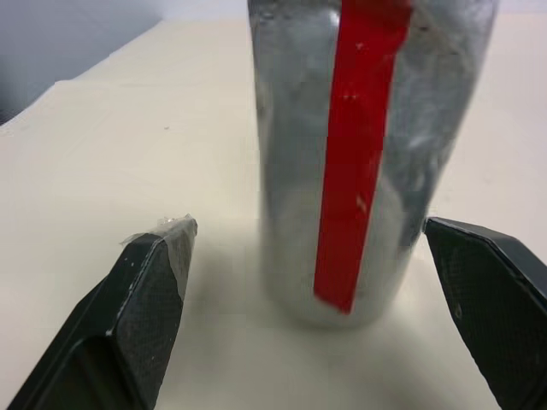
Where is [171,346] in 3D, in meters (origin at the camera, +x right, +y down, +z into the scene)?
(-0.024, 0.033, 0.078)

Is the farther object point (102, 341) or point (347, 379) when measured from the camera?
point (347, 379)

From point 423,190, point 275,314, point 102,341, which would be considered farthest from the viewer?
point 275,314

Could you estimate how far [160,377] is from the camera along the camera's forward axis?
0.07 meters

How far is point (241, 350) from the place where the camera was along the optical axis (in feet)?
0.32

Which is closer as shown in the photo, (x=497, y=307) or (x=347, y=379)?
(x=497, y=307)

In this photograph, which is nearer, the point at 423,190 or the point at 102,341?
the point at 102,341

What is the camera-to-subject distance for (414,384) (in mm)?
87

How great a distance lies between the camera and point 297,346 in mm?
100

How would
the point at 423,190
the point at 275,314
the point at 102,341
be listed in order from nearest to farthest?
1. the point at 102,341
2. the point at 423,190
3. the point at 275,314

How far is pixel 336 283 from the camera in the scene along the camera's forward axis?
85 millimetres

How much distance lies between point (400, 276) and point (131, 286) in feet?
0.22

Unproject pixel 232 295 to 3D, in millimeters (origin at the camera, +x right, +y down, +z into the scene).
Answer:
(-15, 31, 115)

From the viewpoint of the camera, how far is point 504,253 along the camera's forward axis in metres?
0.07

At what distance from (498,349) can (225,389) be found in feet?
0.21

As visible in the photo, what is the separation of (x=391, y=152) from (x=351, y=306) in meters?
0.04

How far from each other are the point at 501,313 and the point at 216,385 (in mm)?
70

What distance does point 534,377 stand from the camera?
6.0cm

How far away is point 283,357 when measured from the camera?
0.10m

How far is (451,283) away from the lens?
0.274 feet

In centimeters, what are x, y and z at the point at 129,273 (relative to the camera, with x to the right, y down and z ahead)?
(-2.9, 1.4, 6.5)
